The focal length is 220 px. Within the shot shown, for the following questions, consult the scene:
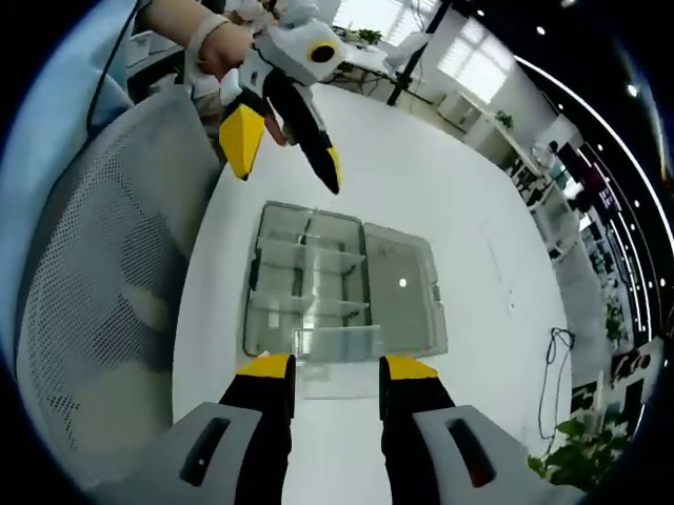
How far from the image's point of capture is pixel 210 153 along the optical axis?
0.26 m

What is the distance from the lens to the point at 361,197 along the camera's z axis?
1.157ft

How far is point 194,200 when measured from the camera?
0.830 ft

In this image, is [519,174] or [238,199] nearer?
[238,199]

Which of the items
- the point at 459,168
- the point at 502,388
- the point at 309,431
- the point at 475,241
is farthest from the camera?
the point at 459,168

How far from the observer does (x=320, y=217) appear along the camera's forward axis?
254mm

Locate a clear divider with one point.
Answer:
[338,352]

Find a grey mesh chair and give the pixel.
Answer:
(95, 295)

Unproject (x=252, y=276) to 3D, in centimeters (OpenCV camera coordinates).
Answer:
(-7.8, 1.7, 19.4)

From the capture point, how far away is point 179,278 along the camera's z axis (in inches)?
9.09

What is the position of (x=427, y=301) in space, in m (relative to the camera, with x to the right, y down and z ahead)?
(0.116, 0.057, 0.269)

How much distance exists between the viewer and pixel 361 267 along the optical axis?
240 millimetres

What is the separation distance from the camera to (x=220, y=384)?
0.17 meters

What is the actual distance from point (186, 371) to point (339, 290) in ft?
0.64

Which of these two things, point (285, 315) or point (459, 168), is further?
point (459, 168)

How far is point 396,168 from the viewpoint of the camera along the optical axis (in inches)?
17.12

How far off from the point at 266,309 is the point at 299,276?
5.4 cm

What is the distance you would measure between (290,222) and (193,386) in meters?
0.22

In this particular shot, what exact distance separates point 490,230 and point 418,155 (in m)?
0.27
